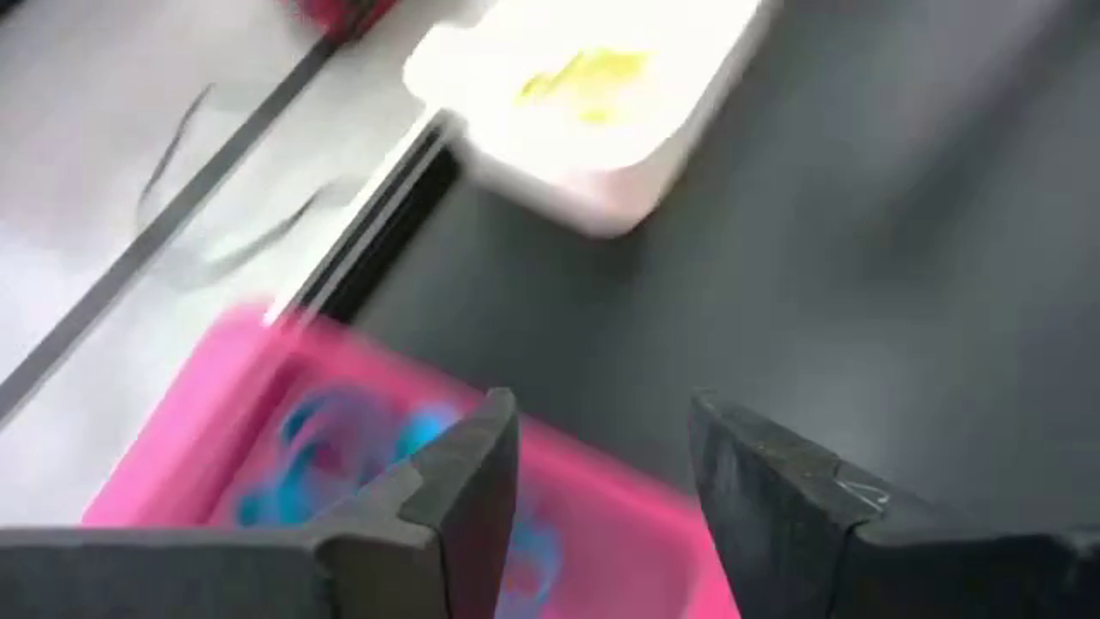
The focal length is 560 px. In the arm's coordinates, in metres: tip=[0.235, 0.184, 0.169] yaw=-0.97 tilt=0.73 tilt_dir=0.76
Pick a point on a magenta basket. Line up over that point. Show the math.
Magenta basket: at (643, 568)
Going straight down, the gripper lands at: (628, 484)
Offset right in the image ≈ 0.005 m
Offset up in the image ≈ -0.037 m
Image right, in the arm's axes = (cos(yaw), sin(yaw)) = (cos(-0.97), sin(-0.97)) = (0.565, -0.825)
Image up, in the arm's axes = (-sin(yaw), cos(yaw)) = (0.825, 0.565)
Move = offset right × image right + offset up × image up = 0.005 × (0.565, -0.825) + (-0.037) × (0.825, 0.565) = (-0.028, -0.025) m
Target = tip + move = (0.235, 0.184) + (-0.028, -0.025) = (0.207, 0.159) m
Length of the move = √((-0.028)² + (-0.025)²) = 0.038 m
Already lined up (within 0.02 m)? 0.038 ≥ 0.02, so no
